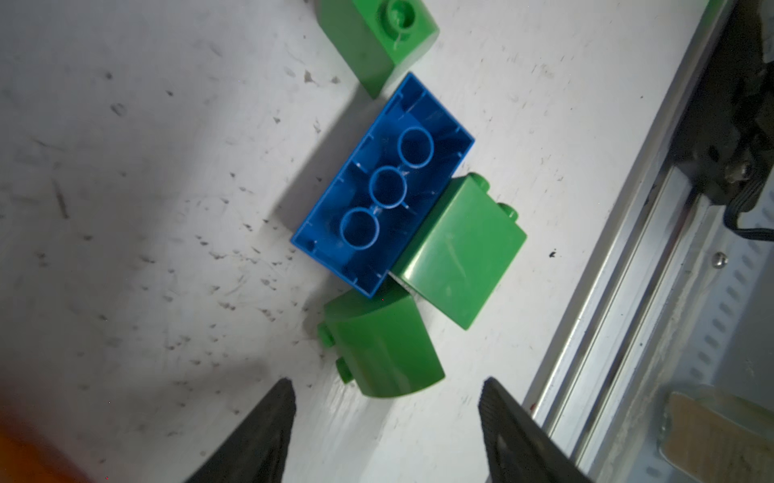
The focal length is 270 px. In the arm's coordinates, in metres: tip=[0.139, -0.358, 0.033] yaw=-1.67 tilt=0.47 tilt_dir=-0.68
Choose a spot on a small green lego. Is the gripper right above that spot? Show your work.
Small green lego: pixel (375, 329)
Where the gripper would land: (383, 392)
Error right in the picture ~ -0.004 m
Error up in the picture ~ 0.023 m
Picture right, in the arm's axes = (cos(yaw), sin(yaw)) = (cos(-1.67), sin(-1.67)) = (-0.099, -0.995)
Picture up, in the arm's axes = (-sin(yaw), cos(yaw)) = (0.995, -0.099)
Move = error right * picture right + error up * picture up = -0.004 * (-0.099, -0.995) + 0.023 * (0.995, -0.099) = (0.023, 0.002) m
New position = tip + move = (0.139, -0.358) + (0.023, 0.002) = (0.162, -0.356) m
Length of the move = sqrt(0.023**2 + 0.002**2) = 0.023 m
Lined up (within 0.02 m)? 0.023 >= 0.02, so no
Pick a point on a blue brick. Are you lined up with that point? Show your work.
Blue brick: pixel (369, 212)
Where the gripper would land: (383, 392)
Error right in the picture ~ -0.005 m
Error up in the picture ~ 0.058 m
Picture right, in the arm's axes = (cos(yaw), sin(yaw)) = (cos(-1.67), sin(-1.67)) = (-0.099, -0.995)
Picture up, in the arm's axes = (-sin(yaw), cos(yaw)) = (0.995, -0.099)
Move = error right * picture right + error up * picture up = -0.005 * (-0.099, -0.995) + 0.058 * (0.995, -0.099) = (0.058, -0.001) m
New position = tip + move = (0.139, -0.358) + (0.058, -0.001) = (0.197, -0.359) m
Length of the move = sqrt(0.058**2 + (-0.001)**2) = 0.058 m
Lined up (within 0.02 m)? 0.058 >= 0.02, so no
